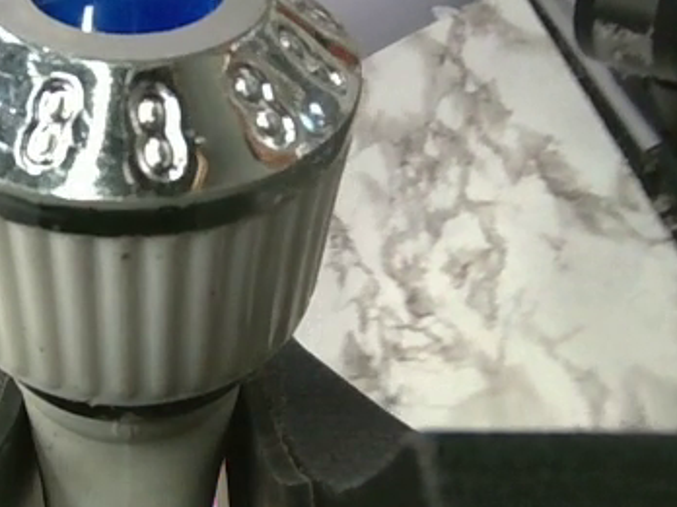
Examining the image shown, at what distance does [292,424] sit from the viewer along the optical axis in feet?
0.280

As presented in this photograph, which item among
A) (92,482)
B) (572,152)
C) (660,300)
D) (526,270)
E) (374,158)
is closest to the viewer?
(92,482)

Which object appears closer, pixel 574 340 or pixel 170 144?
pixel 170 144

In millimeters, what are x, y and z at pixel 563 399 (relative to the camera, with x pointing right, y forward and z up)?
(121, 503, -80)

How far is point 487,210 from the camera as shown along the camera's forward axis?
0.610 metres

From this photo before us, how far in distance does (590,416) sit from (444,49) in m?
0.365

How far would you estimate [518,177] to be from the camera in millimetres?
615

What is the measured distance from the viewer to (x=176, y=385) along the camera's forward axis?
68 millimetres

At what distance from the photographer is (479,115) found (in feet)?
2.199

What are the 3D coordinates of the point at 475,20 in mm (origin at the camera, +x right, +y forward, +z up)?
(116, 743, 202)

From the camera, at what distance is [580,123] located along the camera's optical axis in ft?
2.029

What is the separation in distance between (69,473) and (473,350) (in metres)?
0.476

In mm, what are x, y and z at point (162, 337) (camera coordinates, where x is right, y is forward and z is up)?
(-13, 62, -6)

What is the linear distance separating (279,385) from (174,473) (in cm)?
1.6

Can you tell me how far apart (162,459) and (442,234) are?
54.0 cm

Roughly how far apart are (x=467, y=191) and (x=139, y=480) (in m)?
0.558

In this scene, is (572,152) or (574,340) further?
(572,152)

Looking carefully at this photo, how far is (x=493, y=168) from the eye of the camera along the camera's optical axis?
631 mm

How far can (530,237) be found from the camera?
57.9 centimetres

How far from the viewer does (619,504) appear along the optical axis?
0.122 ft

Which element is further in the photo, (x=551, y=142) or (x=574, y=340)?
(x=551, y=142)

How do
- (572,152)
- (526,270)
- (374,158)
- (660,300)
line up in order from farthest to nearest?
(374,158) > (572,152) > (526,270) > (660,300)

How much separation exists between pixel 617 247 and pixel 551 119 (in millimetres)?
128
